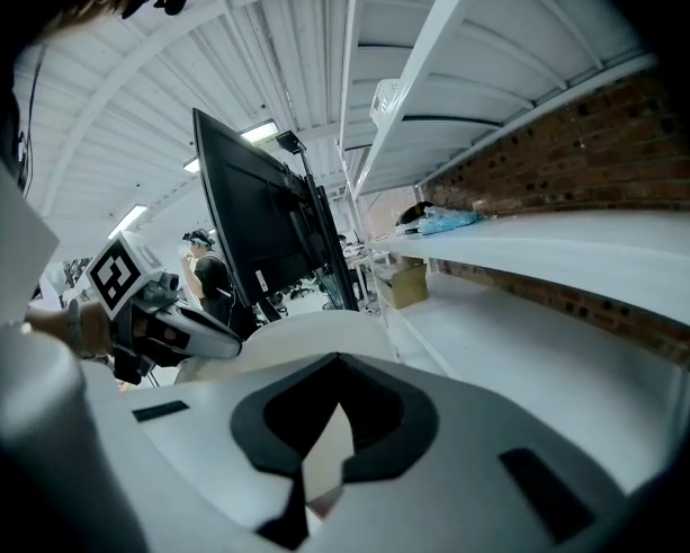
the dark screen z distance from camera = 0.50 m.
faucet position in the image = Can't see any faucet.
